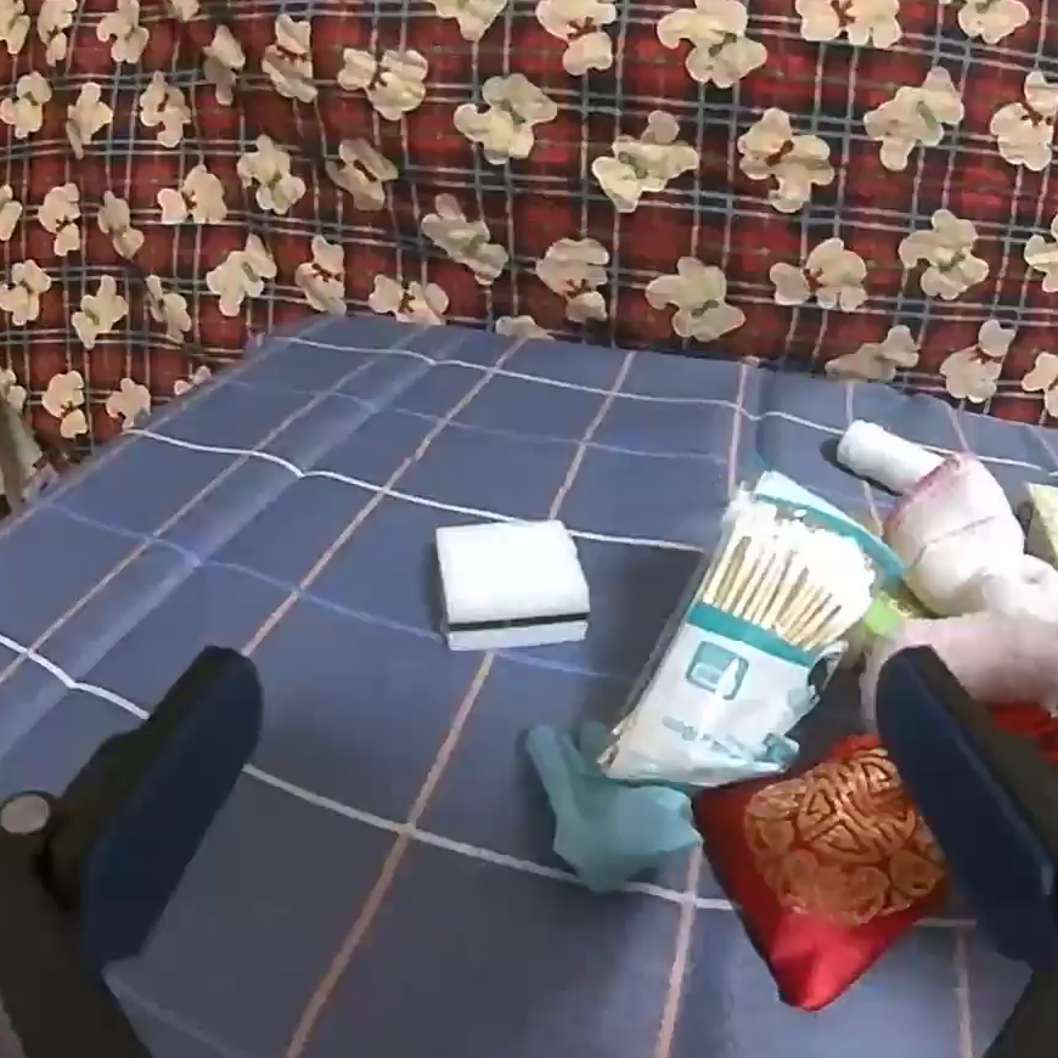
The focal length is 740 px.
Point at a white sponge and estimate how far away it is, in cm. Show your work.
Position in the image: (510, 584)
Opposite edges: (439, 589), (585, 577)
Size in pixels = √((585 − 439)² + (589 − 577)²) = 146 px
Physical size ≈ 5.8 cm
Distance from the camera = focal length × physical size / size in pixels = 740 × 5.8 / 146 = 29.4 cm
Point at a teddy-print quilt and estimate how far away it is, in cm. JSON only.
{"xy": [707, 12], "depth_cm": 45.8}
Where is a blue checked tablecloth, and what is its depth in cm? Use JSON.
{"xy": [367, 949], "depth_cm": 16.7}
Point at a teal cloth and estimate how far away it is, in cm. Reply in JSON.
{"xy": [603, 809], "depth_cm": 19.9}
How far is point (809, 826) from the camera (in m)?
0.181
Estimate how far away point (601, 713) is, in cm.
26.2
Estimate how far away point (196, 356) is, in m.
0.693
